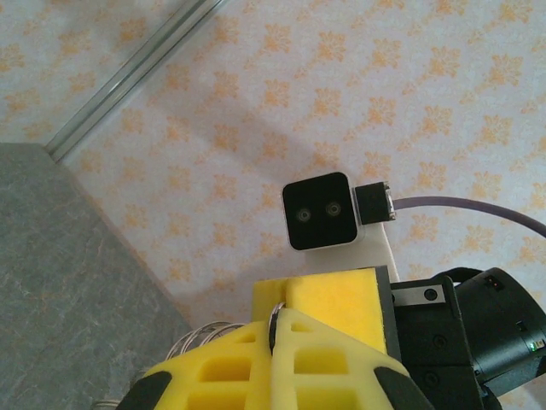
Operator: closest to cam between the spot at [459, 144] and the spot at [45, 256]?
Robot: It looks like the spot at [45, 256] is nearer.
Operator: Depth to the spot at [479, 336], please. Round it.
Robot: I'd estimate 20 cm.
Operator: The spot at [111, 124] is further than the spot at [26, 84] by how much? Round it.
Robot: 17 cm behind.
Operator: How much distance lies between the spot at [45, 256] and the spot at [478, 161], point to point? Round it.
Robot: I'd say 71 cm.
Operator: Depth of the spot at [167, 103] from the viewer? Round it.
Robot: I'd say 63 cm.
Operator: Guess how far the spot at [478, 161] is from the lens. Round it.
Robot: Estimated at 57 cm.
